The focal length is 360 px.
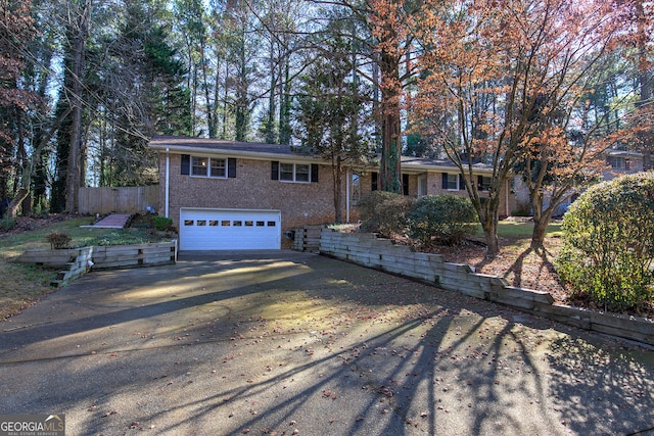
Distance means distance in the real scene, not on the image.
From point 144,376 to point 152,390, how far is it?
0.35m

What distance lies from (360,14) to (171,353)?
11.4 m

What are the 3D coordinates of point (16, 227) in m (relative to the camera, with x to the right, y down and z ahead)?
(-12.48, 0.37, 14.51)

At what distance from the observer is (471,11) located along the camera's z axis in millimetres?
6891

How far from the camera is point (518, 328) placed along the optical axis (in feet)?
15.8

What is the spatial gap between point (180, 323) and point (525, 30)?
7.69m

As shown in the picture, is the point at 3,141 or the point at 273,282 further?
the point at 3,141

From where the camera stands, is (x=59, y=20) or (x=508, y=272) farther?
(x=59, y=20)

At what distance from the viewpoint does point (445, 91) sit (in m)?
8.11

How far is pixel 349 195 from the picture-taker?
17.4 m

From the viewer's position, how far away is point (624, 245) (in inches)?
181

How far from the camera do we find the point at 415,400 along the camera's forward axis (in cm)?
294

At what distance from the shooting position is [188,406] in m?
2.78

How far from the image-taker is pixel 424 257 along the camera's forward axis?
7.79 meters

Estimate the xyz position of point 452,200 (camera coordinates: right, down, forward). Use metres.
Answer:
(3.05, -0.42, 8.78)

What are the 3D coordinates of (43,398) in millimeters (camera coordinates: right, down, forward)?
(-2249, 1434, 2859)

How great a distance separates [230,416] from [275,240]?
44.7ft

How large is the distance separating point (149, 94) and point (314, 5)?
11376 millimetres

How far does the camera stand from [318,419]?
2.65 metres

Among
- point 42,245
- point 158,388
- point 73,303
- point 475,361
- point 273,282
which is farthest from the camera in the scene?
point 42,245

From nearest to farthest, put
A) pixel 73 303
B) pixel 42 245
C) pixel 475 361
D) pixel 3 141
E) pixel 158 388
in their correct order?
pixel 158 388, pixel 475 361, pixel 73 303, pixel 42 245, pixel 3 141

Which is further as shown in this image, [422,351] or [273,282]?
[273,282]

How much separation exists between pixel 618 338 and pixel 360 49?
12574 mm
